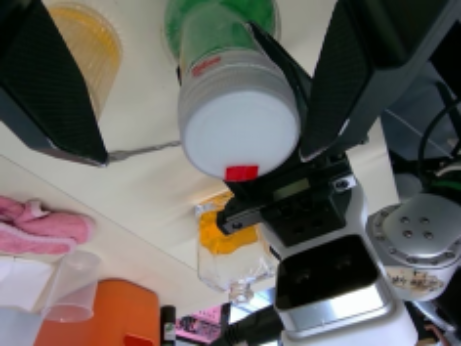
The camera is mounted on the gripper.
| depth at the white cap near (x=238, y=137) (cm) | 9.0 |
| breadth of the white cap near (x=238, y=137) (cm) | 3.6 |
